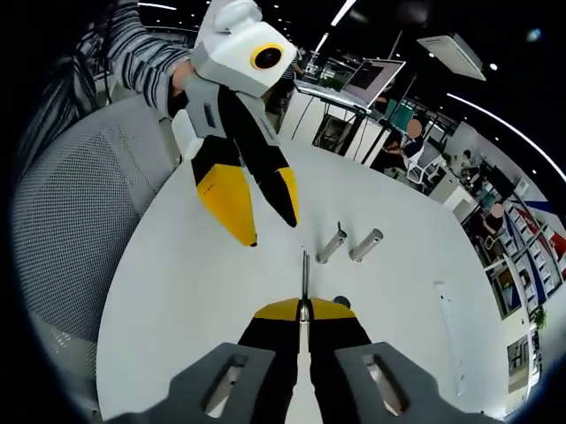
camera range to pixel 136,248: 17 centimetres
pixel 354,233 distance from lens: 34 centimetres
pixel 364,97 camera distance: 54 centimetres
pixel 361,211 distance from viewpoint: 40 centimetres
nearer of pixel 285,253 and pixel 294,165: Pixel 285,253
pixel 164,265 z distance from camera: 18 centimetres
